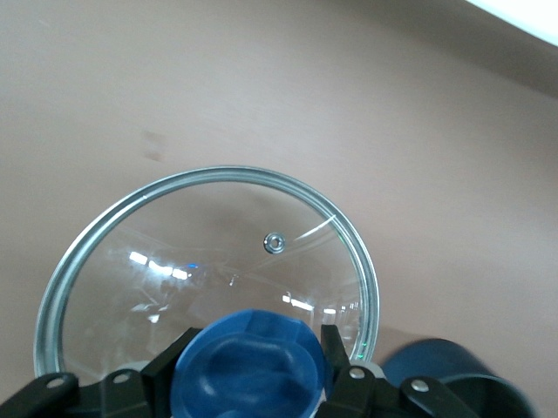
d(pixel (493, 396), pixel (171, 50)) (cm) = 52.1
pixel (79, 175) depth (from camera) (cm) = 37.2
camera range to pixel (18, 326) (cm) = 39.4
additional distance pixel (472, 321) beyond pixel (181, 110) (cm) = 6.1
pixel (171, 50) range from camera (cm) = 35.8
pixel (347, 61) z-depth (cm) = 37.1
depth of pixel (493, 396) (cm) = 37.7
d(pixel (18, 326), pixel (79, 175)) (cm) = 19.7
